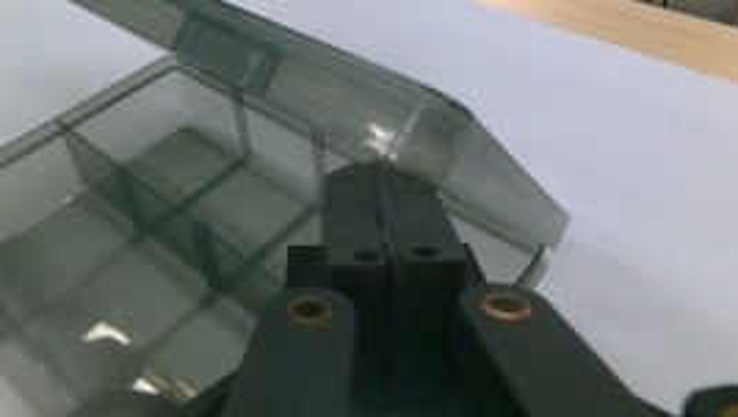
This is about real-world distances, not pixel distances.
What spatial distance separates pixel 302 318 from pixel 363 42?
31.4 cm

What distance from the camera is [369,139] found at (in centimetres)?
9.4

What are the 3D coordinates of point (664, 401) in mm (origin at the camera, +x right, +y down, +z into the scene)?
(96, 63, 207)

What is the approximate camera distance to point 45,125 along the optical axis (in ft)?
0.799

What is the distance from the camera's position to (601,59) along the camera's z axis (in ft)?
1.132

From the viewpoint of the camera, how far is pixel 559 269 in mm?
244

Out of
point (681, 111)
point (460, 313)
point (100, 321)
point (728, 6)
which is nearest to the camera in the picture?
point (460, 313)

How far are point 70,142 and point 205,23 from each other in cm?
16.8

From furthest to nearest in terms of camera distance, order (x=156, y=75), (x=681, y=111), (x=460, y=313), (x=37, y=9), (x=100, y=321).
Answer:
(x=37, y=9)
(x=681, y=111)
(x=156, y=75)
(x=100, y=321)
(x=460, y=313)

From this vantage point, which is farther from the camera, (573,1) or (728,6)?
(728,6)

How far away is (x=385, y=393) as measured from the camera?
3.21 inches

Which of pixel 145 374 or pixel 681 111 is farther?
pixel 681 111

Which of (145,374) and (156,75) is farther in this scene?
(156,75)

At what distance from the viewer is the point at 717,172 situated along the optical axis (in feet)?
0.922

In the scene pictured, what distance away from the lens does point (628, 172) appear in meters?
0.281

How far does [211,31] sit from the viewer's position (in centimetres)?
11.2

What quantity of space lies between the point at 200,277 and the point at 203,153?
0.257 feet

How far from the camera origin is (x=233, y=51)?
108 millimetres

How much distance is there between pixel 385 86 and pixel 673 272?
0.194 meters

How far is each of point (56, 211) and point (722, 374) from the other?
0.270 meters

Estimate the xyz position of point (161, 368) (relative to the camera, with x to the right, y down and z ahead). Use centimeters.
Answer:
(-7.4, 5.7, 21.0)

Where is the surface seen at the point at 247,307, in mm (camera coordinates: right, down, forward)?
(-46, 37, 224)

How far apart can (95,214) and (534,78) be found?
237 mm
